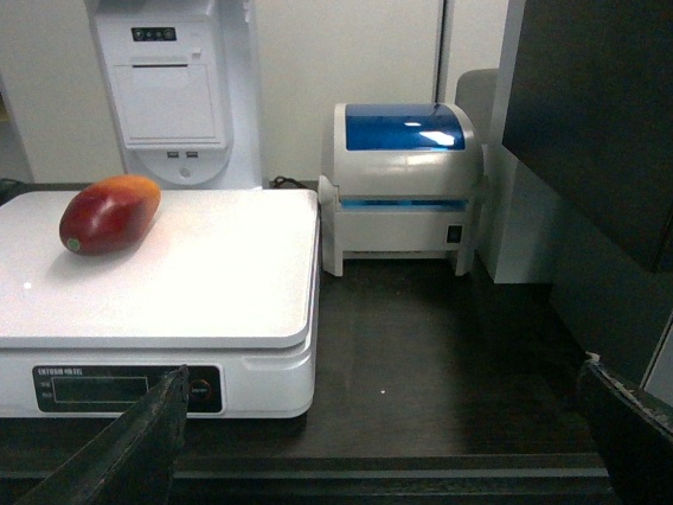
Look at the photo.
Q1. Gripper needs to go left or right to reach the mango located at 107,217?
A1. Left.

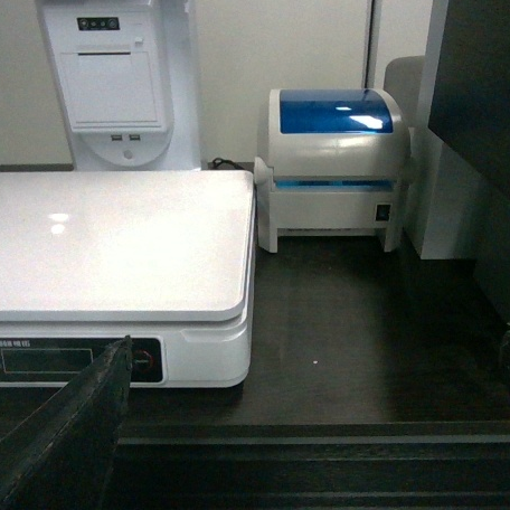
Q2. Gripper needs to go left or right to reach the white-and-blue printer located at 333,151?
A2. Right.

